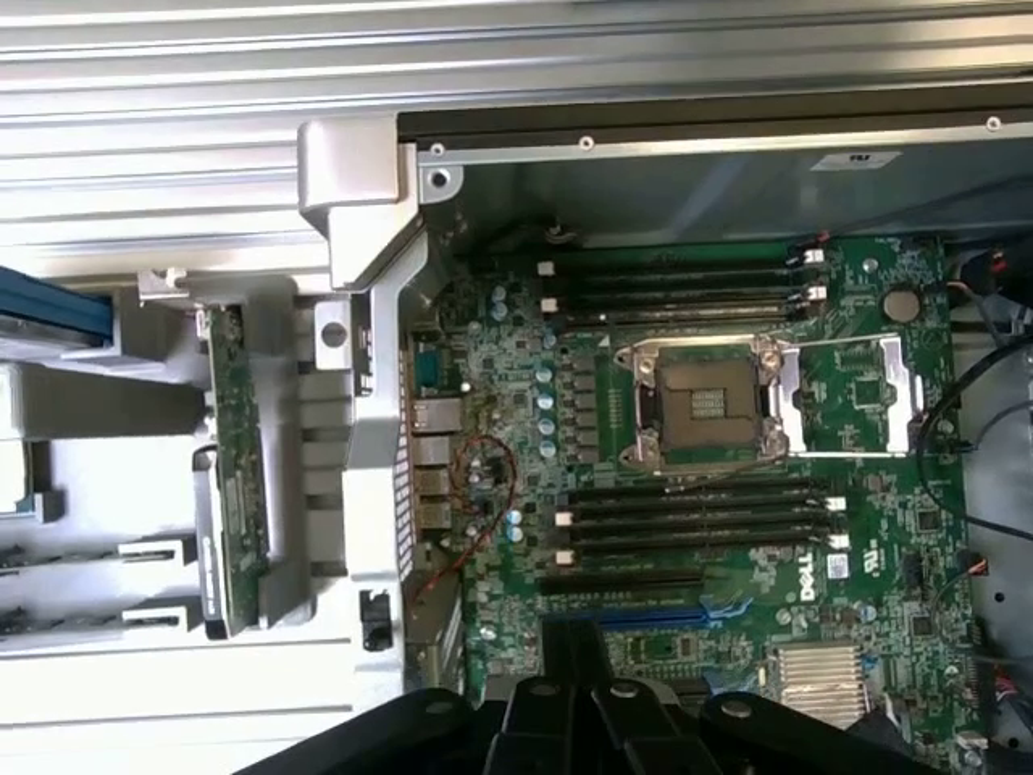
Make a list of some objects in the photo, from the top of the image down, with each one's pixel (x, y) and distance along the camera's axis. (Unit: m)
1. open metal computer case: [355, 225]; 0.215 m
2. black memory slot: [604, 267]; 0.362 m
3. black memory slot: [628, 299]; 0.362 m
4. blue plastic part: [47, 312]; 0.296 m
5. black memory slot: [701, 312]; 0.362 m
6. black cable: [953, 393]; 0.339 m
7. green circuit board: [564, 406]; 0.361 m
8. green computer motherboard: [715, 470]; 0.358 m
9. black memory slot: [667, 486]; 0.357 m
10. black memory slot: [628, 507]; 0.356 m
11. black memory slot: [701, 522]; 0.356 m
12. black memory slot: [669, 543]; 0.355 m
13. green circuit board: [234, 543]; 0.307 m
14. black memory slot: [573, 582]; 0.352 m
15. blue plastic part: [706, 615]; 0.345 m
16. silver heatsink: [823, 682]; 0.347 m

